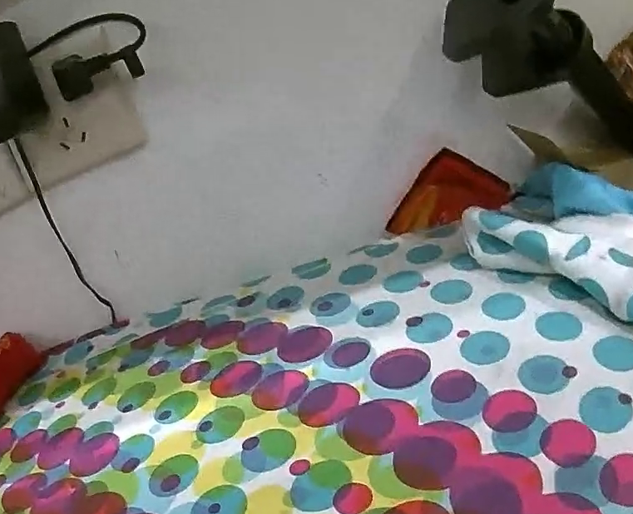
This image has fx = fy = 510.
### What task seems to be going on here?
Possibly tidying or folding cloths

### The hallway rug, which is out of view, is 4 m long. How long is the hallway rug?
4 m

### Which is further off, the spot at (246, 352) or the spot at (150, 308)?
spot at (150, 308)

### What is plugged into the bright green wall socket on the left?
The wall socket is not green but whitish, and it has a black plug in it.

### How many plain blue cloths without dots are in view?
One

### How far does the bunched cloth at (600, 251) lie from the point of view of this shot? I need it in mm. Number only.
230

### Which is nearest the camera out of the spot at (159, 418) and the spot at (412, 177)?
spot at (159, 418)

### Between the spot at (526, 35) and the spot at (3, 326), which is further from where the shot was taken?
spot at (3, 326)

